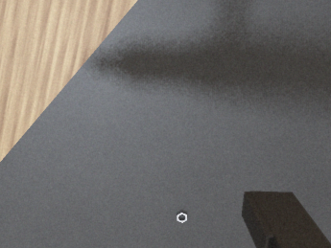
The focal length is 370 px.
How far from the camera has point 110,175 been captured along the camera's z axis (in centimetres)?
35.6

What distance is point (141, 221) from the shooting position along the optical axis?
1.223ft

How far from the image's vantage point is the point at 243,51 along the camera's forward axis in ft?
1.074

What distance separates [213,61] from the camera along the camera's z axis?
328 millimetres

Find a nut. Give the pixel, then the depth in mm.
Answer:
[183,219], 371 mm

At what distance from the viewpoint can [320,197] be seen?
0.374m

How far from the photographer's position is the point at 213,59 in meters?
0.328

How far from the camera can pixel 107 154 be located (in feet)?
1.147

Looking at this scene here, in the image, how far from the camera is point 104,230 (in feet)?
1.225
